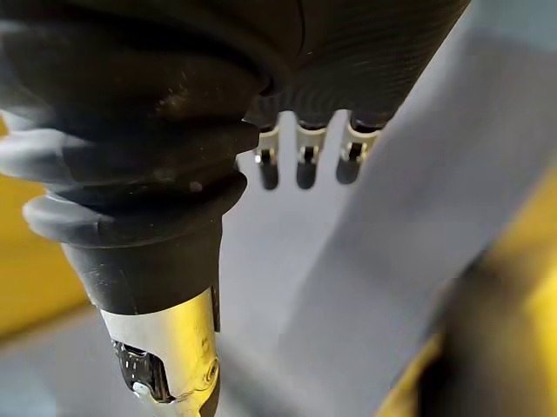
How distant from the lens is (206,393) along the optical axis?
0.284ft

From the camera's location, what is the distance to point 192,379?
80mm

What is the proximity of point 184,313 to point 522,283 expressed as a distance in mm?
256

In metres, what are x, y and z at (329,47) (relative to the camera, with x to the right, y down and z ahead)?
(0.014, -0.043, 0.066)

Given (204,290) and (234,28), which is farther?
(204,290)

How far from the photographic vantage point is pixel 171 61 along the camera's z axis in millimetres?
43

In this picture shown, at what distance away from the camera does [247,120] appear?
0.093 meters

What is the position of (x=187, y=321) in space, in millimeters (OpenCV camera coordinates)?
(-23, 28, 71)

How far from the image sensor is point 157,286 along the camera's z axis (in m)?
0.063

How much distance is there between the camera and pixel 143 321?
0.220 feet

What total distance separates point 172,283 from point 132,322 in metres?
0.016

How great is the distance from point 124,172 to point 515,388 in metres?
0.241

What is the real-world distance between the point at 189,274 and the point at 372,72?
77mm

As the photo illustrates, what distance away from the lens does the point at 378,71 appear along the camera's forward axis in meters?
0.078

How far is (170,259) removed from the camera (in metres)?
0.060

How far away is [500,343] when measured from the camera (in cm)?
18.9

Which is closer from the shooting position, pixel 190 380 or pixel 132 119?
pixel 132 119

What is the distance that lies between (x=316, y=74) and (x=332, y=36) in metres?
0.012

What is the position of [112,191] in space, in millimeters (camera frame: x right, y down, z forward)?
(-31, -5, 51)

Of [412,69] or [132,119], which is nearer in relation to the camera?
[132,119]

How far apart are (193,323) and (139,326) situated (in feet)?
0.044
